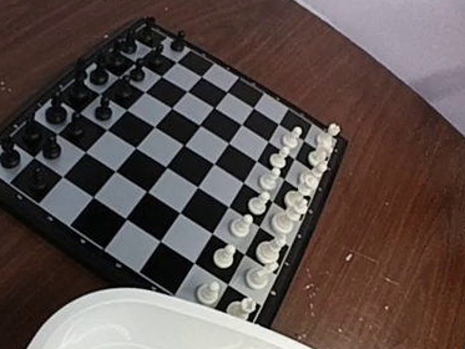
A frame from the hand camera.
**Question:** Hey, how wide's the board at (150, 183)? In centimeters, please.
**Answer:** around 28.5 centimeters

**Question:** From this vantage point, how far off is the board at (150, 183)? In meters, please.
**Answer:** around 0.350 meters

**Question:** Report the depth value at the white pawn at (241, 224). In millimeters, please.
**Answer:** around 341 millimeters

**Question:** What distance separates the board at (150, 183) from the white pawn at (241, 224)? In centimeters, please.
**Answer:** around 8.3 centimeters

